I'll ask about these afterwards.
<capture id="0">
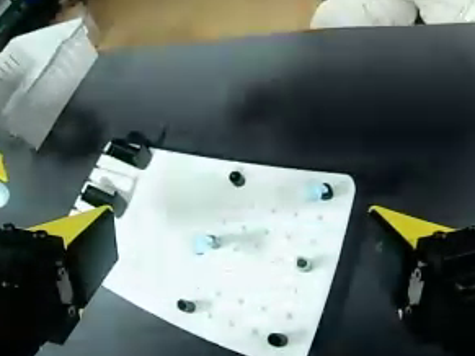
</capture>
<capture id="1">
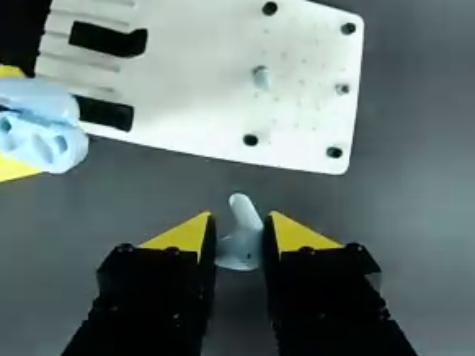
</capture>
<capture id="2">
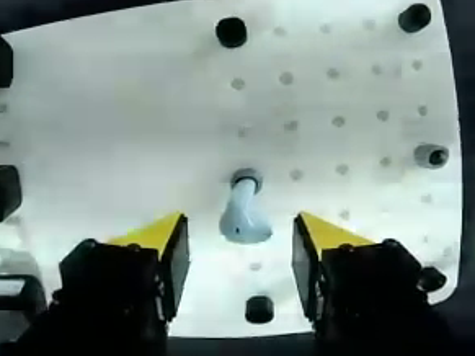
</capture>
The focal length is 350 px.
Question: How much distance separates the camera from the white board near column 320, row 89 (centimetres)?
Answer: 14 cm

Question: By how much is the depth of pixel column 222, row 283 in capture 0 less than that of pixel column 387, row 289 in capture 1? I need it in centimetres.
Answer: 9 cm

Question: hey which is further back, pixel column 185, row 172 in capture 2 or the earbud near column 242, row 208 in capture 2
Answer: pixel column 185, row 172 in capture 2

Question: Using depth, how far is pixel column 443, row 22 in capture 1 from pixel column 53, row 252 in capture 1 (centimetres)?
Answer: 49 cm

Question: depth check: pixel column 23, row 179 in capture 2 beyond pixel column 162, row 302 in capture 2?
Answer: yep

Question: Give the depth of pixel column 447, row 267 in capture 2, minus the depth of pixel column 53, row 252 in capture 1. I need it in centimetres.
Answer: -15 cm

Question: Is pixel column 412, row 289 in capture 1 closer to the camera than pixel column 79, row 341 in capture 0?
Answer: nope

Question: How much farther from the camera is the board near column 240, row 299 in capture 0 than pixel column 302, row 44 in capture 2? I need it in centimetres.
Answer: 13 cm

